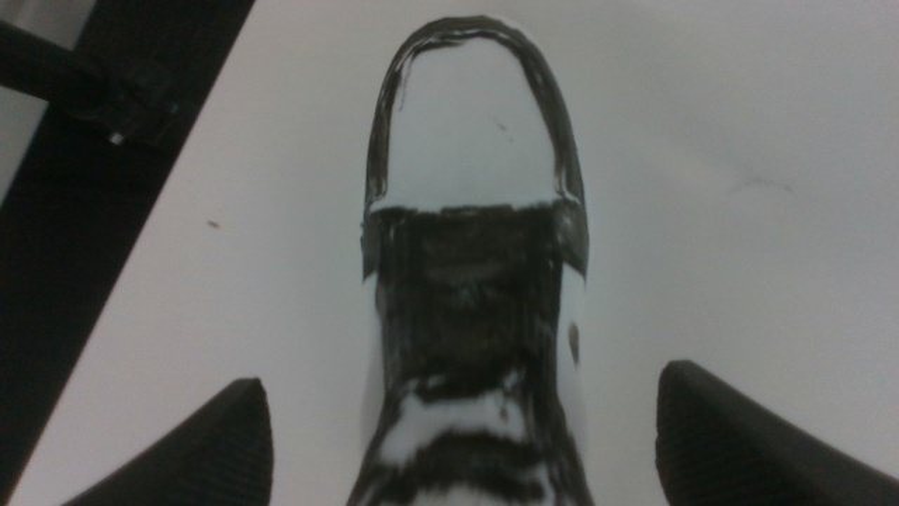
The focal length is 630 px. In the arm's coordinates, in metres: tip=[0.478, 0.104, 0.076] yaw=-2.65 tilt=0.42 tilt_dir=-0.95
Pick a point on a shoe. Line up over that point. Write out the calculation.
Shoe: at (471, 281)
Where the gripper would land: (476, 409)
Gap right in the image ≈ 0.000 m
Gap up in the image ≈ 0.024 m
Image right, in the arm's axes = (cos(yaw), sin(yaw)) = (cos(-2.65), sin(-2.65)) = (-0.882, -0.472)
Image up, in the arm's axes = (-sin(yaw), cos(yaw)) = (0.472, -0.882)
Move = gap right × image right + gap up × image up = 0.000 × (-0.882, -0.472) + 0.024 × (0.472, -0.882) = (0.011, -0.021) m
Goal = tip + move = (0.478, 0.104) + (0.011, -0.021) = (0.489, 0.083) m
Length of the move = √(0.011² + (-0.021)²) = 0.024 m
Lined up to begin with (within 0.02 m)? 0.024 ≥ 0.02, so no
